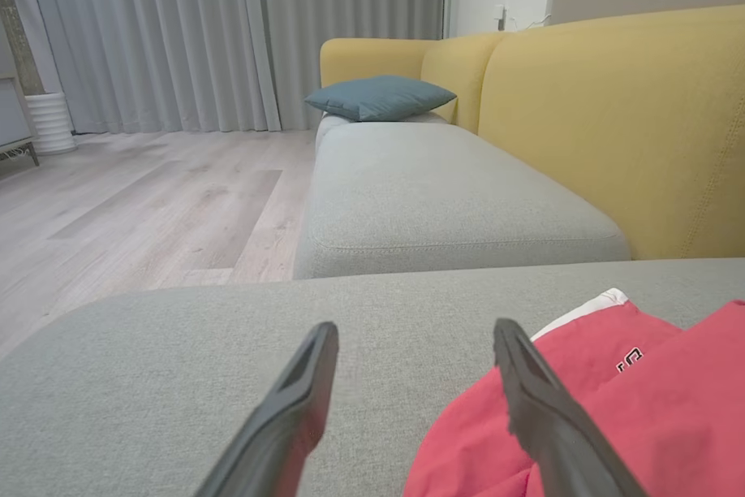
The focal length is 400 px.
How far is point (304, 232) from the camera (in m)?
0.66
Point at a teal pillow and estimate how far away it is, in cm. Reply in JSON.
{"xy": [383, 97], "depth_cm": 155.6}
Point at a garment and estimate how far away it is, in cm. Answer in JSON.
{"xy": [733, 416], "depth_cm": 20.8}
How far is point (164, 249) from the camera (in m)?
1.33
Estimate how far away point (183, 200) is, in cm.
176.8
